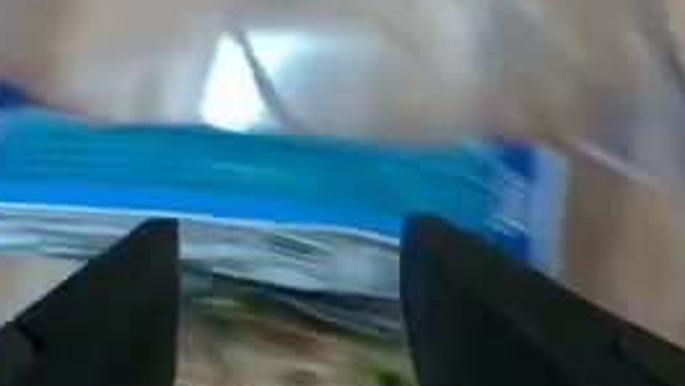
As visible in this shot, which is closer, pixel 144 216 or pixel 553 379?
pixel 553 379

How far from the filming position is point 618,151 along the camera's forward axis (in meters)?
0.188

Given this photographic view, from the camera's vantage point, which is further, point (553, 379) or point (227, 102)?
point (227, 102)

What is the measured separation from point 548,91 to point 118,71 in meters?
0.098

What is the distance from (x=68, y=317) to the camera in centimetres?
7.4

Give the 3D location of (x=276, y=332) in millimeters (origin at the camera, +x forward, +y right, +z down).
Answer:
(180, -15, 29)

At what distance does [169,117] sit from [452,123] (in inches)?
2.55

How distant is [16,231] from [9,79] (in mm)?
42

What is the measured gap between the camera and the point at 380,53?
0.191 meters

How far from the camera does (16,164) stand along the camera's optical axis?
178 mm

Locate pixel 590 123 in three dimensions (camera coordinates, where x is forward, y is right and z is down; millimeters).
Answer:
(188, 52, -15)

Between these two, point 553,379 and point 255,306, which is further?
point 255,306

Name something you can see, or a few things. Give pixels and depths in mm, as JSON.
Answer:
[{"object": "blue-wrapped granola bar", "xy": [240, 193], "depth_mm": 176}]

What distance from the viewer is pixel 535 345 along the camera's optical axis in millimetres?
75

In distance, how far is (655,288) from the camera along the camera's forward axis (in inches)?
7.39

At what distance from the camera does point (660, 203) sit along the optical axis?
187mm

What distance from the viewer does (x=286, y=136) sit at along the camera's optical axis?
19.0cm

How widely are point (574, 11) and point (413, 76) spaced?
0.121 feet
